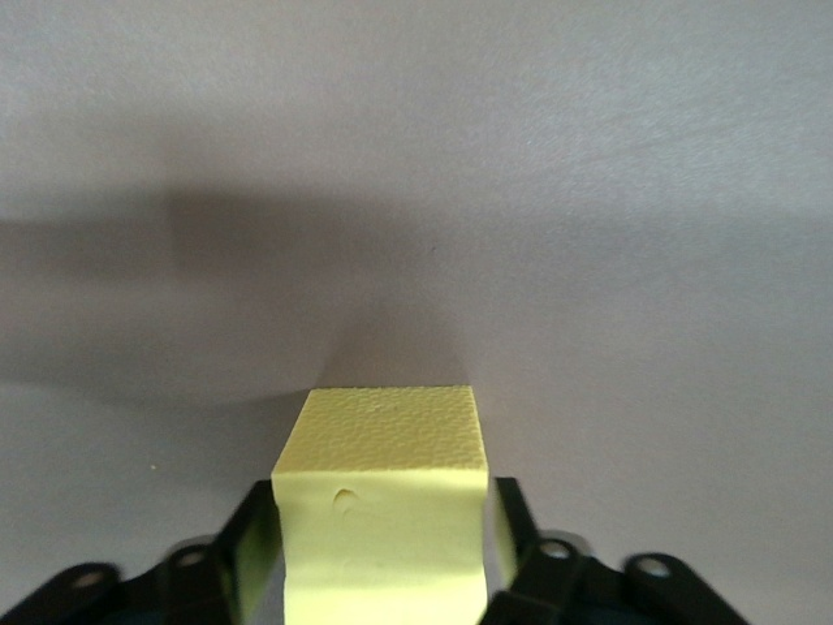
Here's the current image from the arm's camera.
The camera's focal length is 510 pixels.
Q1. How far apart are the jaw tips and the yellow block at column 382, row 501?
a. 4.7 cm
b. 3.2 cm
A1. b.

